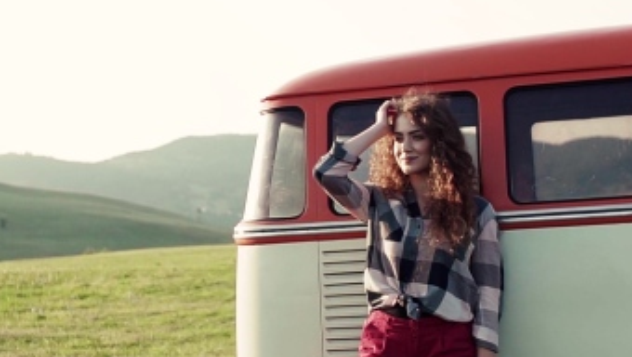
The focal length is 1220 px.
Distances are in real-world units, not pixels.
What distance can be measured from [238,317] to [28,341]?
14.9 metres

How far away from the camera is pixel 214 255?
42.0 metres

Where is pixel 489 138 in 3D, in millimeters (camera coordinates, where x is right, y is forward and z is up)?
(851, 6044, 195)

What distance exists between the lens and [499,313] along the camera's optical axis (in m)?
5.53

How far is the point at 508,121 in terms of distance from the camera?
607cm

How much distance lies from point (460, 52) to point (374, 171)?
0.84 metres

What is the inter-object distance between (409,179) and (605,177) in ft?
3.27

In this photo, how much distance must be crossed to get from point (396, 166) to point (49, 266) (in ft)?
111

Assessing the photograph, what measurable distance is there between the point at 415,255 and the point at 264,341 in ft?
3.86

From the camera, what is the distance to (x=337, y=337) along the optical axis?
20.2ft

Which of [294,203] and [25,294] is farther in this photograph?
[25,294]

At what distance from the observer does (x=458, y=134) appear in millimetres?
5623

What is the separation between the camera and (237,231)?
6.53 m

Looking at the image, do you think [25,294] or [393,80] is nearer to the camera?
[393,80]

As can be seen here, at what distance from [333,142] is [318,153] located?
98 millimetres

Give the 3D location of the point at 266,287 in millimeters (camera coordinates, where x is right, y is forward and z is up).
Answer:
(-254, 6286, -560)

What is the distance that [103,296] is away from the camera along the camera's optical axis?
27.8 m

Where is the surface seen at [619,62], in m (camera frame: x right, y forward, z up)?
(1.46, 5.96, 0.56)

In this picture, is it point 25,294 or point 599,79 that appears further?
point 25,294

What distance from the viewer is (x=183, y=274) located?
105 ft

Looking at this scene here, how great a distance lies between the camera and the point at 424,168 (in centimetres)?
562
